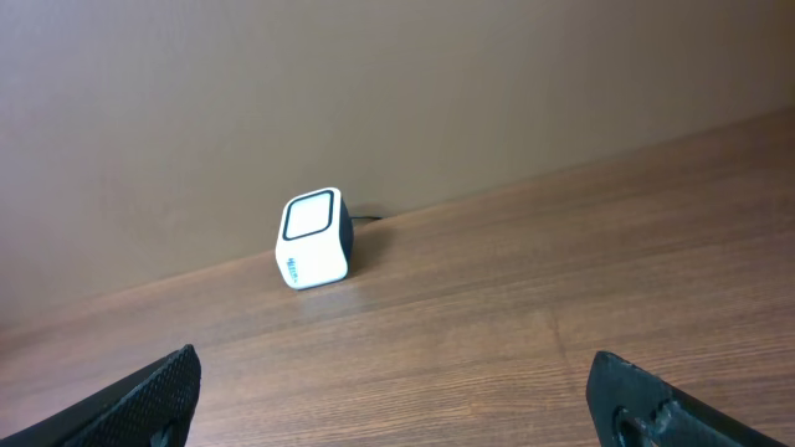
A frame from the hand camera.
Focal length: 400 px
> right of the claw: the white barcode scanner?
no
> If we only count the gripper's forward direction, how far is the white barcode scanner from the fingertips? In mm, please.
about 377 mm
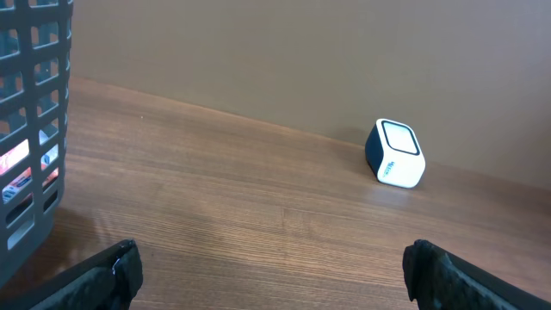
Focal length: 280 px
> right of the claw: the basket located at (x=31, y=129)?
no
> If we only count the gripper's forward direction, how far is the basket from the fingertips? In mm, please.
about 98 mm
